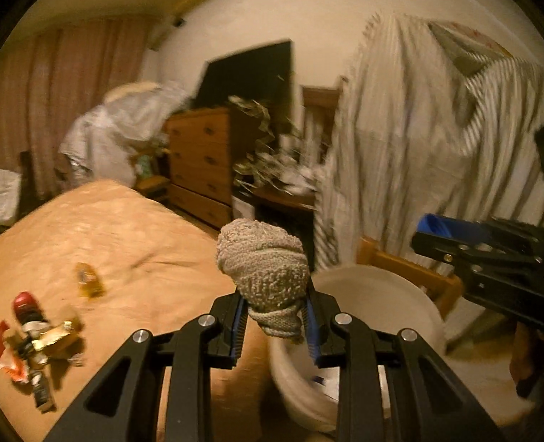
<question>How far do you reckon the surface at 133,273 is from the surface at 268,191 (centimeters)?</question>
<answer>Approximately 85.7 cm</answer>
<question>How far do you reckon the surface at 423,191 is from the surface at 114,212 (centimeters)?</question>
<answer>Approximately 112.1 cm</answer>
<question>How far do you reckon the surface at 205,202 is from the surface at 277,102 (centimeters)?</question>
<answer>Approximately 89.4 cm</answer>
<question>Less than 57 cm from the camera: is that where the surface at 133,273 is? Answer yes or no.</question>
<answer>Yes</answer>
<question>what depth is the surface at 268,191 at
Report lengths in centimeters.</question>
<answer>Approximately 114.5 cm</answer>
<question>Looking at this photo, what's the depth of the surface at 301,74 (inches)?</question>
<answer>Approximately 47.7 in</answer>
